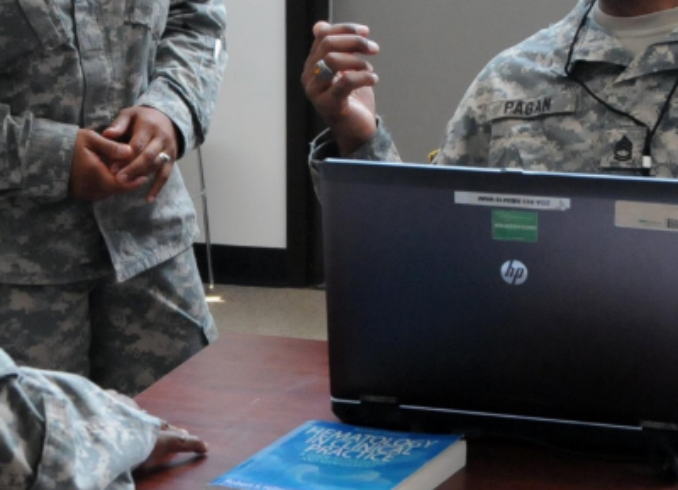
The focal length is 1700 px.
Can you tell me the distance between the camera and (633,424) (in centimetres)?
167

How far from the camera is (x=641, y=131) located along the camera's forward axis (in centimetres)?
219

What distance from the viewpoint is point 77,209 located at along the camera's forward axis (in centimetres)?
248

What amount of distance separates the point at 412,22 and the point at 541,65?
2.53m

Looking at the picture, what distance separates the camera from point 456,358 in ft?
5.56

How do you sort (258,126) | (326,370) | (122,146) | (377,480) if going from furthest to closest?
1. (258,126)
2. (122,146)
3. (326,370)
4. (377,480)

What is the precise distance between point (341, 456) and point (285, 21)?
322cm

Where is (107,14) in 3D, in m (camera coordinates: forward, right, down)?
(2.53, -0.35, -0.35)

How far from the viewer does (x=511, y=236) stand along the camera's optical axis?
162 centimetres

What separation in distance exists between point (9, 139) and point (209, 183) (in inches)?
102

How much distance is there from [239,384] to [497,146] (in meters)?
0.56

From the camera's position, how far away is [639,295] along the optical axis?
161 cm

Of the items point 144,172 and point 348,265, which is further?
point 144,172

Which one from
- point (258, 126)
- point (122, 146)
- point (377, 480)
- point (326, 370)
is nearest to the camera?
point (377, 480)

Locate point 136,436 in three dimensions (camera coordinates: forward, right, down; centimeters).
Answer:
(153, -18, 17)

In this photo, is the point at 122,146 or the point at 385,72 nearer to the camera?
the point at 122,146

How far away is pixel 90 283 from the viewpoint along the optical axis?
2494 mm

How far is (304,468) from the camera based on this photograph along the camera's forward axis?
1.62 m

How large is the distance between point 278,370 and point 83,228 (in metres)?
0.59

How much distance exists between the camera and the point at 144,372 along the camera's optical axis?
2.53 meters

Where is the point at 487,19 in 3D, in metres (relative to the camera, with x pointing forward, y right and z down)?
(4.73, 0.41, -0.62)

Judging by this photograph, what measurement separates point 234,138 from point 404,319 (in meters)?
3.26
